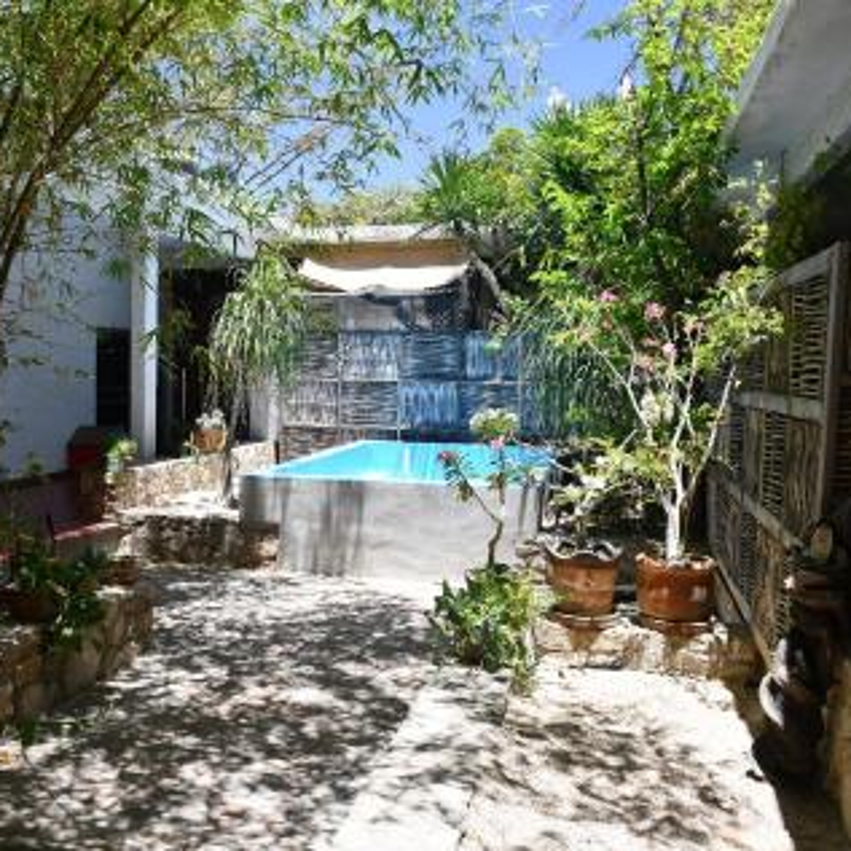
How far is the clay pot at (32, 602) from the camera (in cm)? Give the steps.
Edge pixels: (2, 602), (57, 606)
Real span ≈ 25.9 cm
Apparent span = √((57 - 2)² + (606 - 602)²) = 55 px
Focal length ≈ 1010 px
Distance = focal length · real span / apparent span = 1010 · 25.9 / 55 = 475.6 cm
